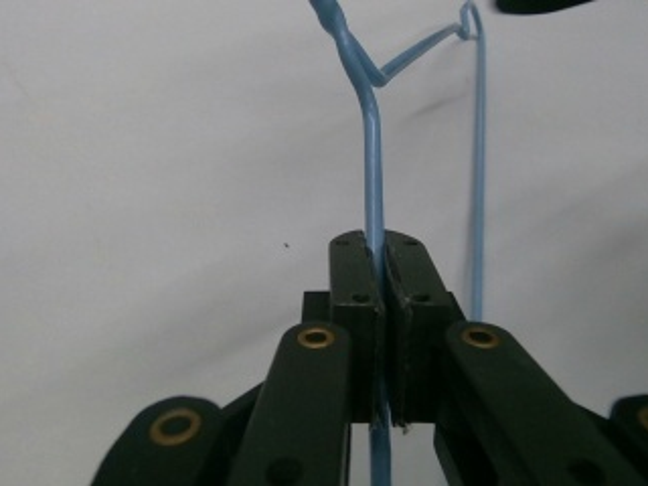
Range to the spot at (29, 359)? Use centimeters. About 15 centimeters
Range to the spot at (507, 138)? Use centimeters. About 23 centimeters
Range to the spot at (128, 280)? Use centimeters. About 17 centimeters
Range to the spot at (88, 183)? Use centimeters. About 19 centimeters
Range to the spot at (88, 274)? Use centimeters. About 17 centimeters
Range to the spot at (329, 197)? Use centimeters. About 20 centimeters
